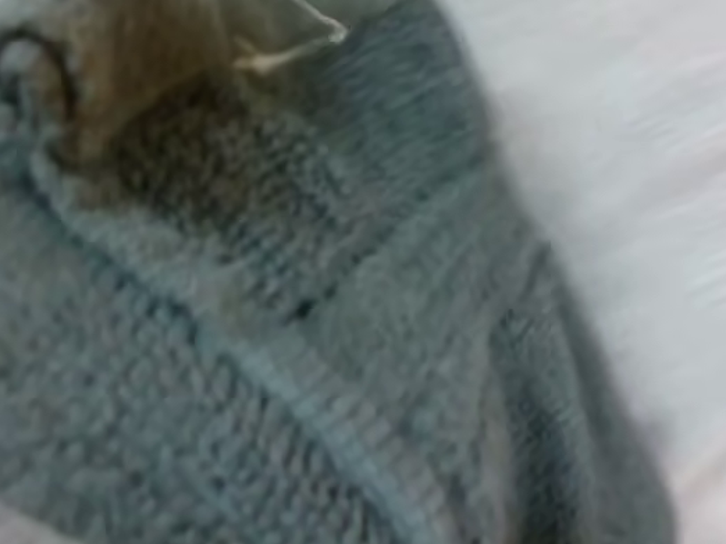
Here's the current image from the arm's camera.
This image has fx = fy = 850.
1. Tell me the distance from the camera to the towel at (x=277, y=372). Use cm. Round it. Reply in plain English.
Somewhere near 11 centimetres.
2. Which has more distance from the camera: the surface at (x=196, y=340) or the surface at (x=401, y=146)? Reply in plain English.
I'd go with the surface at (x=401, y=146).
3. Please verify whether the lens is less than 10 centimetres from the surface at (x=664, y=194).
No.
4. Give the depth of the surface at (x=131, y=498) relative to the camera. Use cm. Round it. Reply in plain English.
It's roughly 11 centimetres from the lens.
